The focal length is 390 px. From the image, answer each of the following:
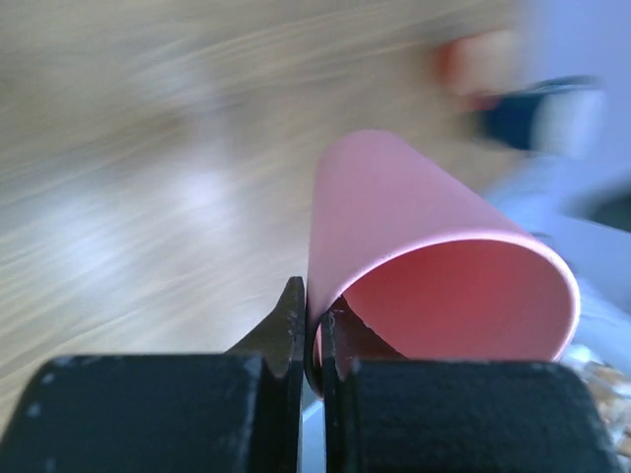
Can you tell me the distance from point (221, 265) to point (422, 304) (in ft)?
0.730

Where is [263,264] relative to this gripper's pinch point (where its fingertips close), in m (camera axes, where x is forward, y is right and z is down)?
(0.231, -0.053, 0.007)

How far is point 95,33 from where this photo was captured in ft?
0.786

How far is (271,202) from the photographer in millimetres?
364

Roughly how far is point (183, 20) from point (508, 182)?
0.608 metres

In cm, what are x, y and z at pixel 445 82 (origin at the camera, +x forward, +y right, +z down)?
(47.5, 15.6, -19.5)

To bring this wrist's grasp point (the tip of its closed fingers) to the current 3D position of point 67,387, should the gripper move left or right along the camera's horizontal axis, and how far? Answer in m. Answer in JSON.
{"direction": "left", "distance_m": 0.020}

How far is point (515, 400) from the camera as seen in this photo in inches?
1.26

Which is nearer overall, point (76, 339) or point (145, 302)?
point (76, 339)

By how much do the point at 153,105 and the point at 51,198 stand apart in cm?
9.2

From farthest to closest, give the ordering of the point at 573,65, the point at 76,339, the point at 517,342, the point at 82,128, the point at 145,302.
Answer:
the point at 573,65 > the point at 145,302 > the point at 76,339 > the point at 82,128 > the point at 517,342

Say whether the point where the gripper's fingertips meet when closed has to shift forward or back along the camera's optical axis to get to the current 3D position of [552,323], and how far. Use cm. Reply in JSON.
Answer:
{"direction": "back", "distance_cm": 2.2}

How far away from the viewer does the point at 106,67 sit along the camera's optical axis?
0.248m

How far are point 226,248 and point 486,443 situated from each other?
1.088 ft

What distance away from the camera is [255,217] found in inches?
14.10

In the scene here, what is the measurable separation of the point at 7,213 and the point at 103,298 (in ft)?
0.280

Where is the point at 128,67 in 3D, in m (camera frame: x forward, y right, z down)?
(0.256, -0.128, -0.115)

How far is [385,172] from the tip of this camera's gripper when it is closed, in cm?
5.1

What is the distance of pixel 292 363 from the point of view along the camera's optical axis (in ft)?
0.236

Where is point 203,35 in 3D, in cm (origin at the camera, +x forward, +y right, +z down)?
(28.2, -8.5, -15.0)

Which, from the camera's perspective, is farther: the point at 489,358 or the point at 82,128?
the point at 82,128

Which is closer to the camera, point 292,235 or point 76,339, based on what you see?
point 76,339

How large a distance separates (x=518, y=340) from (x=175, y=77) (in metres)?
0.272

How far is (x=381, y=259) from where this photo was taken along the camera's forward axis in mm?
97

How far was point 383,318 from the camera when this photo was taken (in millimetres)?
168

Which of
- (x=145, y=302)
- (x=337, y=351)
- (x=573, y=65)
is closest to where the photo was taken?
(x=337, y=351)

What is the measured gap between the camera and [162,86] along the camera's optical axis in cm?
27.3
